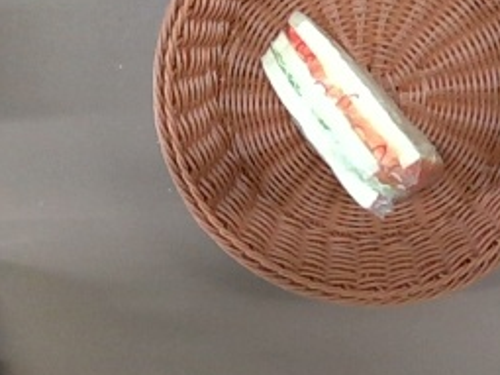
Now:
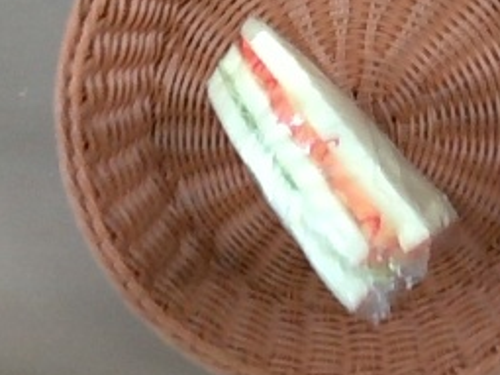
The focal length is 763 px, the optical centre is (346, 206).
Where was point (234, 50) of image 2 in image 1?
[282, 34]
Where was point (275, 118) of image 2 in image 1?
[313, 80]
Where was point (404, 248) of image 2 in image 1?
[403, 165]
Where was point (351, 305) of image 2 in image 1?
[365, 206]
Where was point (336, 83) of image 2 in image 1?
[355, 59]
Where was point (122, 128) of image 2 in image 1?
[198, 90]
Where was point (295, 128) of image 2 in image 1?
[327, 87]
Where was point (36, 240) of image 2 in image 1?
[123, 179]
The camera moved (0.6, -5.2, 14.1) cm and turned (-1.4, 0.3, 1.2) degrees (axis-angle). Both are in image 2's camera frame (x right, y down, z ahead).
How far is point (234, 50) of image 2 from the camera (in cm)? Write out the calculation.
In image 1: (282, 34)
Lens distortion: small
Corrected for the turn = (282, 34) rotated by (1.4, -0.3, -1.2) degrees = (274, 16)
Shift in x = 274 - 234 = 40 px
Pixels from centre = 274 - 346 = -72 px
Depth = (focal length × move right - pixels from centre × move ahead) / shift = (763 × 0.6 - (-72) × 14.1) / 40 = (457.8 - (-1015.2)) / 40 = 1473 / 40 = 36.8 cm
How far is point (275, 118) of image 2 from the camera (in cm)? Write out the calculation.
In image 1: (313, 80)
Lens distortion: small
Corrected for the turn = (313, 80) rotated by (1.4, -0.3, -1.2) degrees = (306, 61)
Shift in y = 61 - 118 = -57 px
Pixels from centre = 61 - 206 = -145 px
Depth = (focal length × move down - pixels from centre × move ahead) / shift = (763 × (-5.2) - (-145) × 14.1) / (-57) = (-3967.6 - (-2044.5)) / (-57) = -1923.1 / (-57) = 33.7 cm
